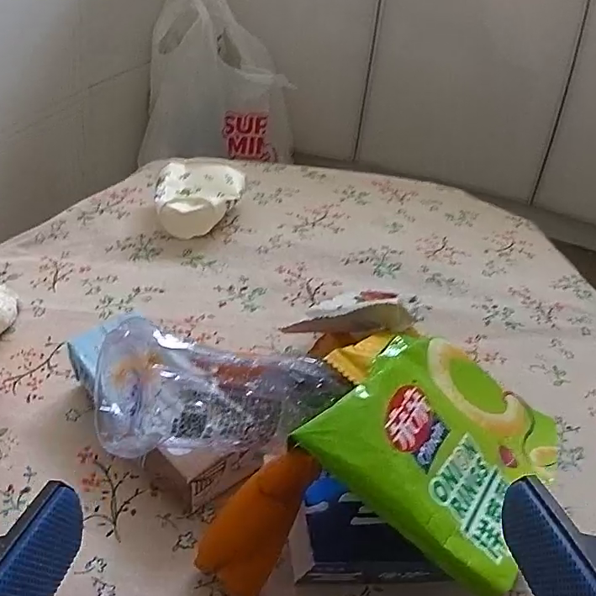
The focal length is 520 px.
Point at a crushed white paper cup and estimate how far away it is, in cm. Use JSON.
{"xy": [193, 198], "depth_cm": 43.0}
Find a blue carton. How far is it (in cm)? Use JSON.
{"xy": [352, 542], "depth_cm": 20.1}
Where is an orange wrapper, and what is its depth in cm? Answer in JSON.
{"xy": [256, 526], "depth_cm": 19.9}
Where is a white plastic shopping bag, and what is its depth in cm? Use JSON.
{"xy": [218, 96], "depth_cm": 81.4}
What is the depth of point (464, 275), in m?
0.436
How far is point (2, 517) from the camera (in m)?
0.225
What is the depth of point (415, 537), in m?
0.168
